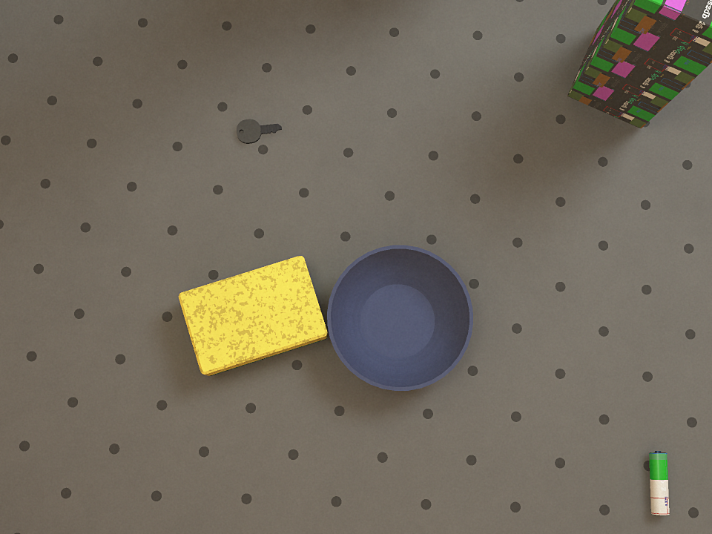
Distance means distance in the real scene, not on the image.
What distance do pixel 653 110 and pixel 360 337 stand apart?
12.11 inches

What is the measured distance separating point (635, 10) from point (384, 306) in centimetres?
31.0

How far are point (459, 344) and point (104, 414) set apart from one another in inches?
11.79

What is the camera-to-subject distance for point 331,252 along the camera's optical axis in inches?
33.28

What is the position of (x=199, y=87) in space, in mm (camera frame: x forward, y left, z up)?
(864, 137, 156)

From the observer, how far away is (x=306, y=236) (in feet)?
2.778

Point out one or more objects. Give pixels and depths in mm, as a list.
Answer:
- bowl [400, 317]: 834 mm
- key [254, 130]: 856 mm

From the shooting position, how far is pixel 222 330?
0.797m

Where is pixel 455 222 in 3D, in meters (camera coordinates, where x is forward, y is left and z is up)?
(0.851, -0.085, 0.038)

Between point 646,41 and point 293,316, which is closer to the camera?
point 646,41

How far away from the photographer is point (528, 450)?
824mm

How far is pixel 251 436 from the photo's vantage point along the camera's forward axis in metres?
0.821

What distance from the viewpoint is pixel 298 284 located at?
0.803 meters

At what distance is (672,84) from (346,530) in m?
0.438

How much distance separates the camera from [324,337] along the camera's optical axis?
81.2 centimetres

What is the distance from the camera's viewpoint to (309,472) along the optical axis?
0.818 metres
